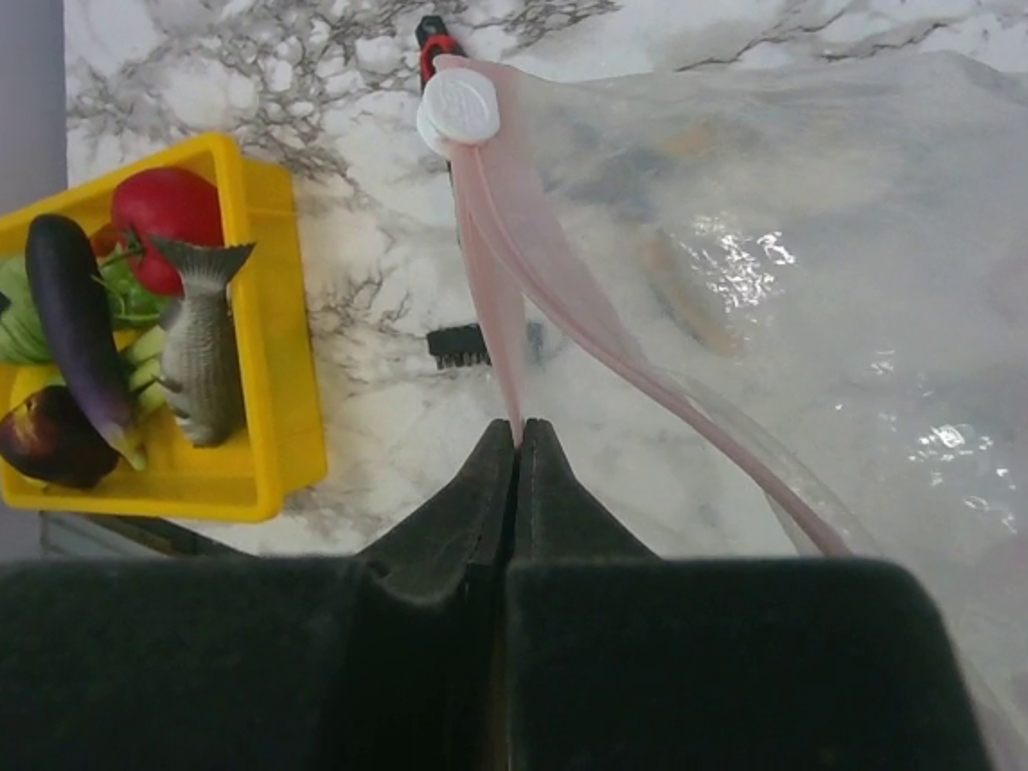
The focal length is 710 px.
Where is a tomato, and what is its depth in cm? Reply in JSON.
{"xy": [162, 203], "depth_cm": 43.4}
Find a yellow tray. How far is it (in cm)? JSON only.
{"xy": [283, 358], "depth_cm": 46.1}
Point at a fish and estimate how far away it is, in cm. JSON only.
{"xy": [198, 358], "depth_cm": 45.0}
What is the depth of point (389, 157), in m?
0.44
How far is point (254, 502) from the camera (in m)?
0.45
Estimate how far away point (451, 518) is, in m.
0.09
